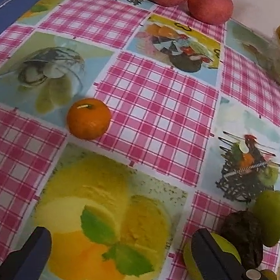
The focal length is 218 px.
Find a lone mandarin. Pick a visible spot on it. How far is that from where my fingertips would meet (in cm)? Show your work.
Where the fingertips would meet: at (118, 226), depth ≈ 13.1 cm
Lone mandarin: at (88, 118), depth ≈ 16.5 cm
Forward = object depth - fingertip depth = 16.5 - 13.1 = 3.4 cm
Right of the fingertips ≈ -2.4 cm
Down from the fingertips ≈ -7.5 cm
Distance = √(forward² + right² + down²) = √(3.4² + (-2.4)² + (-7.5)²) = 8.6 cm
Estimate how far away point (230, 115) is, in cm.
21.5
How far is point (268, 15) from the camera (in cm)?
27.0
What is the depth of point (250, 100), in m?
0.226
